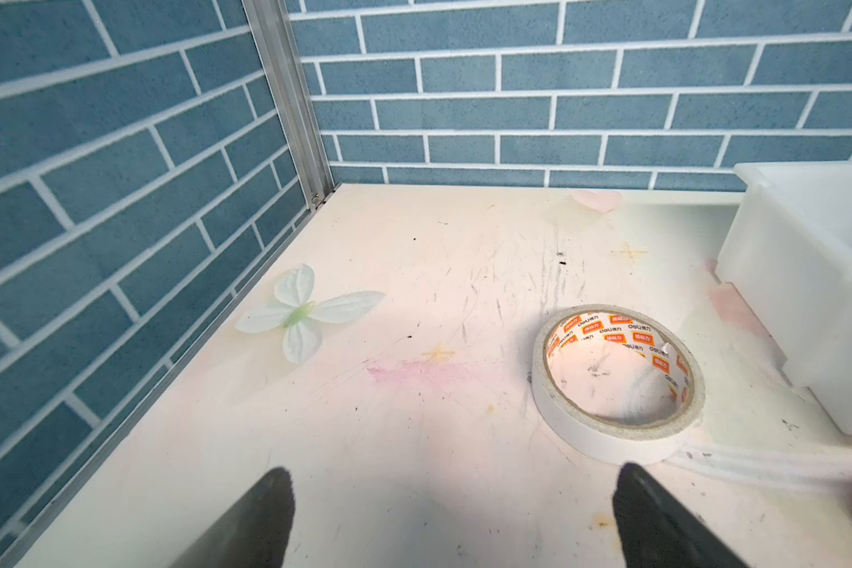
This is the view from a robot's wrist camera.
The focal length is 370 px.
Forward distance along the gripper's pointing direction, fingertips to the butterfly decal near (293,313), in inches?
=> The gripper's remaining advance to be level with the butterfly decal near (293,313) is 7.6 in.
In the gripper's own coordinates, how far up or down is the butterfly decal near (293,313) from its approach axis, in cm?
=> The up/down offset of the butterfly decal near (293,313) from the tool axis, in gripper coordinates, is 8.7 cm down.
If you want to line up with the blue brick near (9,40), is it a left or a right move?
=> To bring the tool in line with the blue brick near (9,40), nudge it left.
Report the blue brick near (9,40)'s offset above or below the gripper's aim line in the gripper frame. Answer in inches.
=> The TCP, moving up or down in the gripper's own frame to center on the blue brick near (9,40), needs to go 3.9 in up.
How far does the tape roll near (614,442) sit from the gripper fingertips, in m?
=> From the end effector fingertips to the tape roll near (614,442) it is 0.130 m.
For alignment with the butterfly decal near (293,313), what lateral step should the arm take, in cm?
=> The arm's lateral step to align the jaws with the butterfly decal near (293,313) is 13.0 cm to the left.
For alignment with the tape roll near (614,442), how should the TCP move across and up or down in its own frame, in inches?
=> The in-plane displacement from the gripper axis to the tape roll near (614,442) amounts to 3.2 in to the right and 3.0 in down.
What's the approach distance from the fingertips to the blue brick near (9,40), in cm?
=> The fingertips would draw level with the blue brick near (9,40) after a forward move of 19.6 cm.
